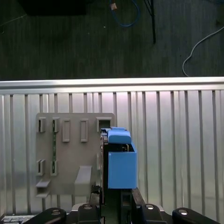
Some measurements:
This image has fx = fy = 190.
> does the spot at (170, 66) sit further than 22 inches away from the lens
Yes.
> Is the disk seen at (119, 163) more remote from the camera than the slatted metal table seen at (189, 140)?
No.
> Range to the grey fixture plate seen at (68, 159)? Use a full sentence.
The estimated depth of the grey fixture plate seen at (68, 159) from the camera is 18.9 inches.
